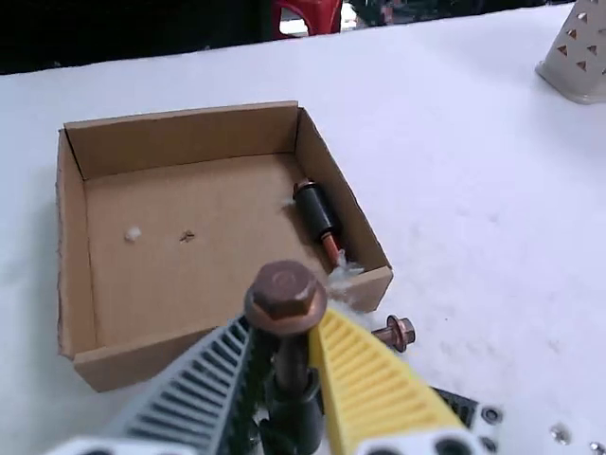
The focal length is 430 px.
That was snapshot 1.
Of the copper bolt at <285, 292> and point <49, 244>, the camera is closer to the copper bolt at <285, 292>.
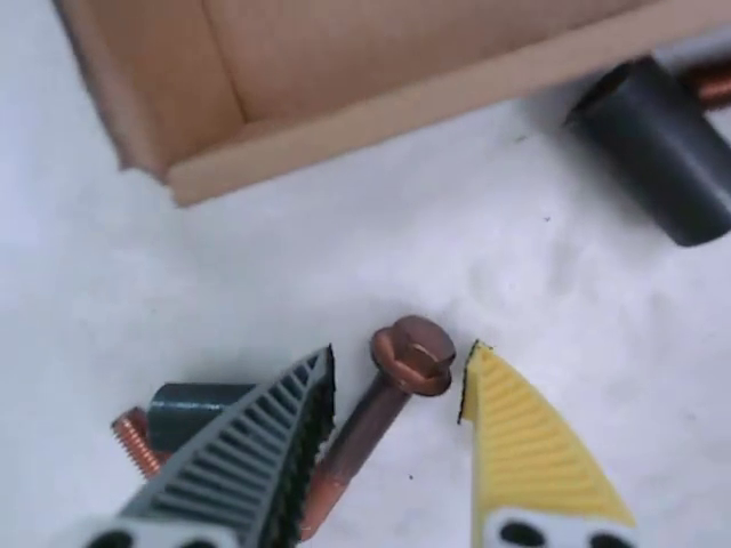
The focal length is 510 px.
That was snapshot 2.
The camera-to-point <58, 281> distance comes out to 155 mm.
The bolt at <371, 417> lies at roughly 146 mm from the camera.
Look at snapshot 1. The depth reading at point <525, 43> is 462 mm.
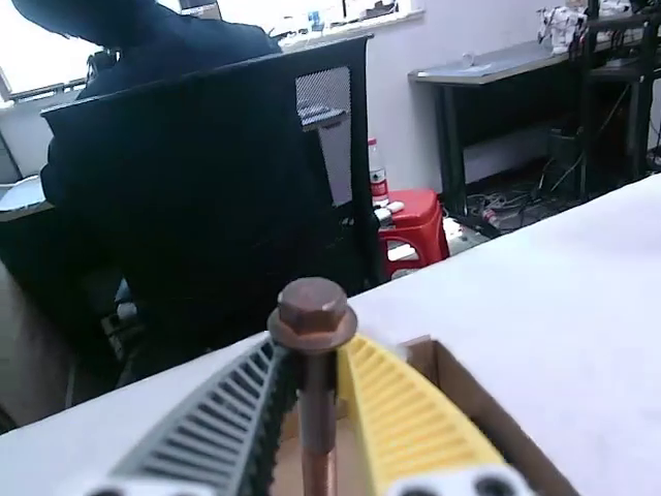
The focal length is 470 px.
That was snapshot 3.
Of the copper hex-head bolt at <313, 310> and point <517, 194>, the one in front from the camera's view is the copper hex-head bolt at <313, 310>.
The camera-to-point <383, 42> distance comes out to 2149 mm.
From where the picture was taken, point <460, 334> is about 440 mm away.
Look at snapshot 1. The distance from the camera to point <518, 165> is 357 mm.
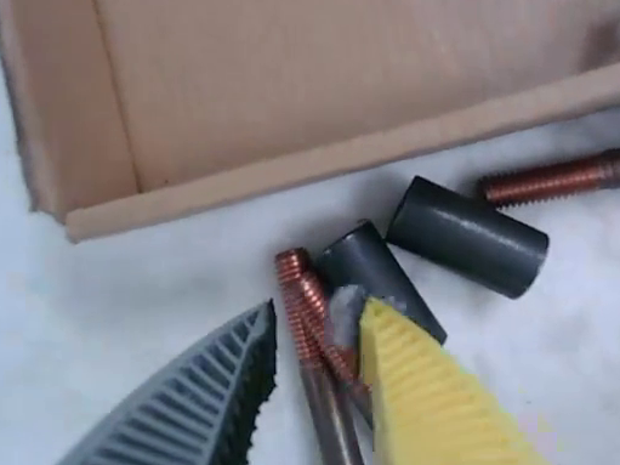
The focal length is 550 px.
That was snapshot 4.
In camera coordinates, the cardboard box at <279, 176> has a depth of 122 mm.
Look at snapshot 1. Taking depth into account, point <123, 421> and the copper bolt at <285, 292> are 48 mm apart.
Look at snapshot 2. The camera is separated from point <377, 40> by 125 mm.
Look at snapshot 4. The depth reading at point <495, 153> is 165 mm.
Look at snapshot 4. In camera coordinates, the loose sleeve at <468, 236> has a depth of 146 mm.
